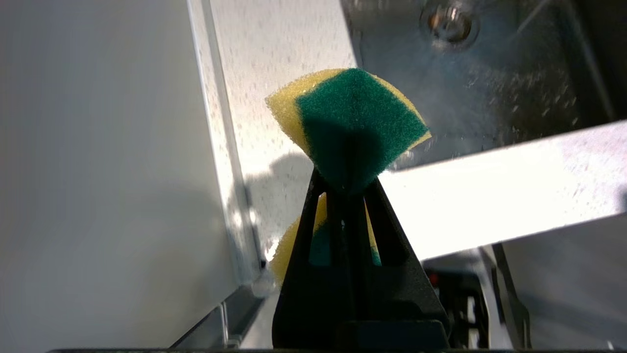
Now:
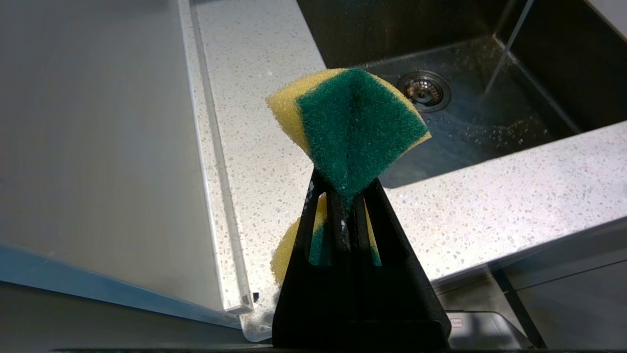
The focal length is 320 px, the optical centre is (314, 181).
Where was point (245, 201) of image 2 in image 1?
[254, 173]
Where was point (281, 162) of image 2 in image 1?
hidden
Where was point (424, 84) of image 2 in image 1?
[452, 13]
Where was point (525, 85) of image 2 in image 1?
[565, 25]
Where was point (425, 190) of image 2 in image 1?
[427, 177]
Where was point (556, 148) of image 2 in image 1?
[566, 142]
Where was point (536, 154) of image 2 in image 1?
[543, 146]
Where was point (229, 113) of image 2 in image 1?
[237, 69]
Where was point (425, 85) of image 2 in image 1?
[453, 13]
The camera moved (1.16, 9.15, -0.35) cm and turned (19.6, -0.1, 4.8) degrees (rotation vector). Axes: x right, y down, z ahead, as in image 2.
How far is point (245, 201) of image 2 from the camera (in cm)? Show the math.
In image 1: (254, 173)
Lens distortion: small
With the camera's turn undone = (254, 173) rotated by (-19.6, 0.1, -4.8) degrees = (256, 291)
Disparity in y = 291 - 201 = 90 px
Pixels from centre = 291 - 181 = 110 px
Depth = (focal length * move down - pixels from centre * move ahead) / disparity = (320 * 9.15 - 110 * (-0.35)) / 90 = (2928 - (-38.5)) / 90 = 2966.5 / 90 = 33.0 cm
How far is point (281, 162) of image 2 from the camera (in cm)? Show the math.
In image 1: hidden, so can't triangulate
Estimated depth ~ 34.8 cm
